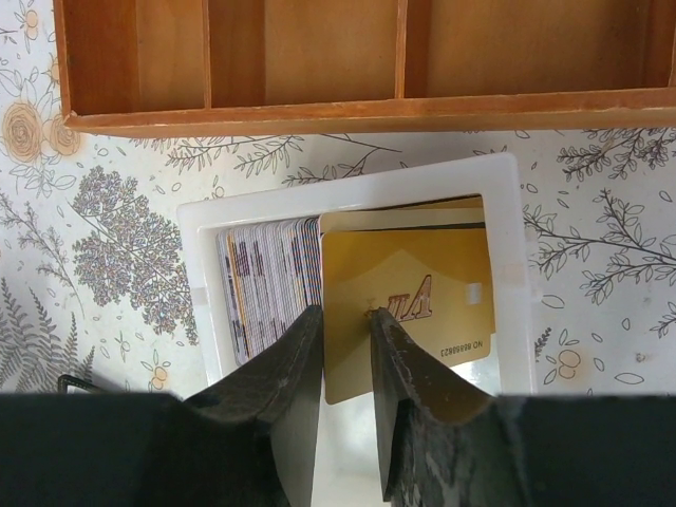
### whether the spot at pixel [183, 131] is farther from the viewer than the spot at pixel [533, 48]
Yes

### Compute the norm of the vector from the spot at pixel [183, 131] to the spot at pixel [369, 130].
9.2 cm

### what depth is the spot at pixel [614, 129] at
18.0 cm

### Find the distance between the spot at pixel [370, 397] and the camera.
23.9 cm

